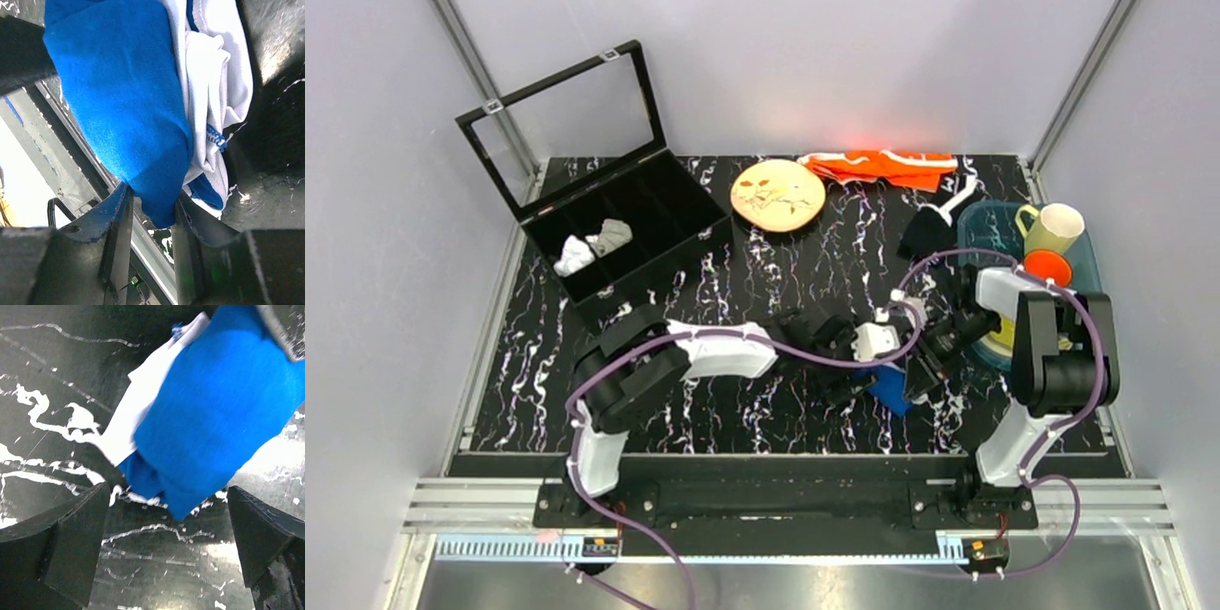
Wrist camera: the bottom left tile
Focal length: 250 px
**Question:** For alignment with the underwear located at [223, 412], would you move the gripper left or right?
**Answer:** Right.

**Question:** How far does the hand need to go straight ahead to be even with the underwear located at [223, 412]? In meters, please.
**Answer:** 0.007 m.

